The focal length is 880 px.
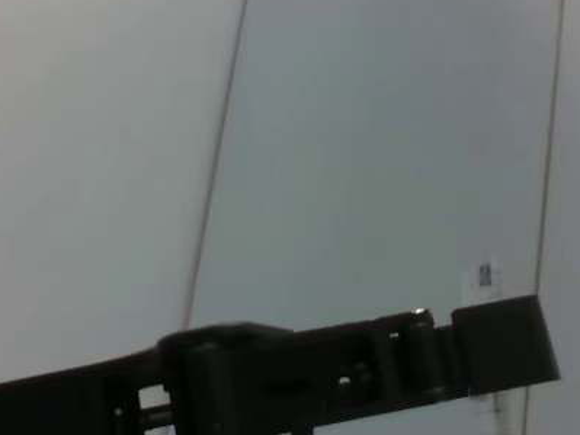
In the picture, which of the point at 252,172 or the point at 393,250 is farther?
the point at 252,172

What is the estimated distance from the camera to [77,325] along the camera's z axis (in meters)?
0.818

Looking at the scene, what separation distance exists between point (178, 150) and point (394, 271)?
0.320 m

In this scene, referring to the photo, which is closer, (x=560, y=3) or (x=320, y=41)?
(x=560, y=3)

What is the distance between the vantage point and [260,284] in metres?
0.800

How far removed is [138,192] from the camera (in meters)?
0.868

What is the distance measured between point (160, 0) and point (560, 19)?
43.2 centimetres

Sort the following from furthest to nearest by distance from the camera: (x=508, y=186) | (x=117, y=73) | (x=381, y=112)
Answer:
(x=117, y=73) → (x=381, y=112) → (x=508, y=186)

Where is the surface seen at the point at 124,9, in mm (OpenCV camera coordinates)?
(-165, -207, 873)

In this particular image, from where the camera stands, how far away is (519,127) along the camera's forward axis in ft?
2.041

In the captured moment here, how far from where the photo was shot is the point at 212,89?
93.5 centimetres

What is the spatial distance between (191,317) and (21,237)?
187 millimetres

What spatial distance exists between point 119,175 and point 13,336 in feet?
0.606

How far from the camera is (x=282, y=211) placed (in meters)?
0.807

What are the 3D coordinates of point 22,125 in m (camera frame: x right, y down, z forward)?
(-0.244, -0.084, 0.796)

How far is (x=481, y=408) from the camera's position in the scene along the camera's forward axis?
575mm

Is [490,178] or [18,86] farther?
[18,86]

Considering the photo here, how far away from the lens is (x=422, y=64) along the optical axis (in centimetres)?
71.8

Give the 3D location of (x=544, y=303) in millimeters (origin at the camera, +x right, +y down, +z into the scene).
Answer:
(160, 54, 563)

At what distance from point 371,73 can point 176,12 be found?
10.05 inches

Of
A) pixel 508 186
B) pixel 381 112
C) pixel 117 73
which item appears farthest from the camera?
pixel 117 73

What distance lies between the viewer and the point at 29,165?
31.43 inches

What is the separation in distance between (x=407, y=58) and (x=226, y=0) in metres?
0.296
